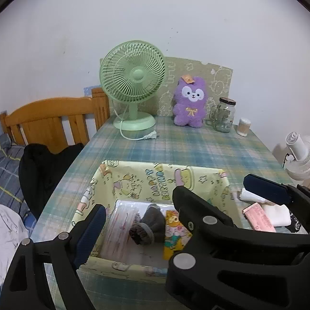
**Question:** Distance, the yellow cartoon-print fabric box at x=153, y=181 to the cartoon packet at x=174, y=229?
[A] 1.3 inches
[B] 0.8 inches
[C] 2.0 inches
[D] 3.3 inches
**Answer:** [D]

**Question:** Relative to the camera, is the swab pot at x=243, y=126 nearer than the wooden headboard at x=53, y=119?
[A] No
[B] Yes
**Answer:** [B]

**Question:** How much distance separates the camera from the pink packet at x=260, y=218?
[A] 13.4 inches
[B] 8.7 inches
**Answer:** [B]

